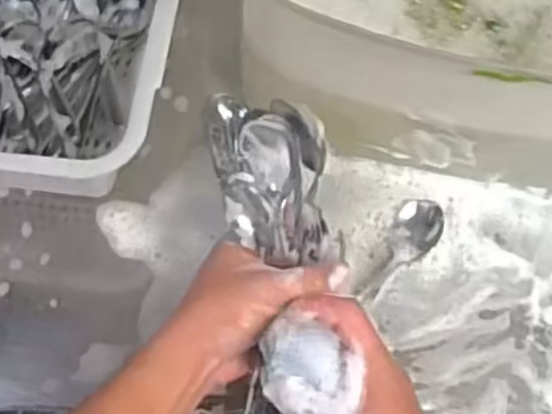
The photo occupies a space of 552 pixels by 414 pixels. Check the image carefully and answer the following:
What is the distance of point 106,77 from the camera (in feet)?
2.286

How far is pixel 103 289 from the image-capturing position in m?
0.624

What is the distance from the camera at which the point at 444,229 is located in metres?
0.659

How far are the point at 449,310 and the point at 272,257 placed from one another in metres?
0.162

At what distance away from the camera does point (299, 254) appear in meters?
0.557

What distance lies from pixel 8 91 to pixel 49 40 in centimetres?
6.1

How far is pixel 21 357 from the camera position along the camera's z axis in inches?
23.55

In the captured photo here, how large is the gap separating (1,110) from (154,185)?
150 millimetres

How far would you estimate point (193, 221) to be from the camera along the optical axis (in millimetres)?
648

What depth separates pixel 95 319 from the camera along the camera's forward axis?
2.015 feet

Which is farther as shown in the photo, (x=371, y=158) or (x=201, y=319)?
(x=371, y=158)

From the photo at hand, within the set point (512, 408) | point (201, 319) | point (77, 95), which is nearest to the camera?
point (201, 319)

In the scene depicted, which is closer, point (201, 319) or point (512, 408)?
point (201, 319)

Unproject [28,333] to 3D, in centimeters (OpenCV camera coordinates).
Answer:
(-19.2, 9.9, 60.4)

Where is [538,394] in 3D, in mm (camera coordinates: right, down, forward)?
(184, 132, 604)

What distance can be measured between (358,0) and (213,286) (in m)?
0.260

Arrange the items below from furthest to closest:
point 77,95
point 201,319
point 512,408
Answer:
point 77,95 → point 512,408 → point 201,319

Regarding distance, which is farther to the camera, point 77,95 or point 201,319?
point 77,95

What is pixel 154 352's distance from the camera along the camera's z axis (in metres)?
0.505

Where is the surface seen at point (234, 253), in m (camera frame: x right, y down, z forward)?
(-0.029, 0.031, 0.546)

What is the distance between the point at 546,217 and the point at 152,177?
0.328 meters

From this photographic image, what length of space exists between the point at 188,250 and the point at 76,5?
26.6 centimetres

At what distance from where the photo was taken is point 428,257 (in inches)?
25.52
